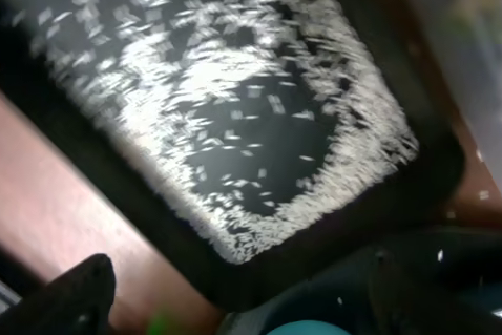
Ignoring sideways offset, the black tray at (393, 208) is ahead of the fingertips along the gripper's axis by 0.114 meters.
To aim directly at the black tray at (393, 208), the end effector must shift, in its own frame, down.
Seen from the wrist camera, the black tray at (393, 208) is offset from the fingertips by 0.099 meters to the right.
